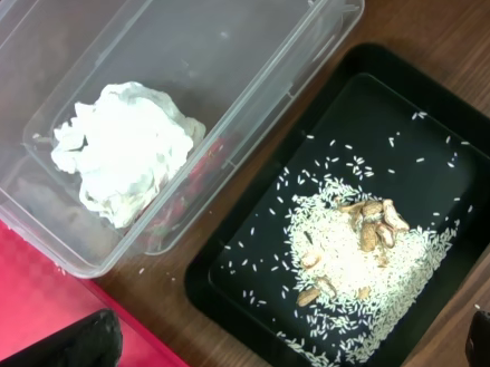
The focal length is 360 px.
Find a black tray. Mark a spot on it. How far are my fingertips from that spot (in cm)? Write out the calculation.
Where the fingertips would meet: at (292, 328), depth ≈ 9.5 cm
Black tray: at (377, 90), depth ≈ 33.7 cm
Forward = object depth - fingertip depth = 33.7 - 9.5 = 24.2 cm
Right of the fingertips ≈ 7.9 cm
Down from the fingertips ≈ -13.2 cm
Distance = sqrt(forward^2 + right^2 + down^2) = sqrt(24.2^2 + 7.9^2 + (-13.2)^2) = 28.7 cm
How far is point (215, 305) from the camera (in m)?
0.325
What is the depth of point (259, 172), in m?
0.320
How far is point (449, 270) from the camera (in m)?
0.318
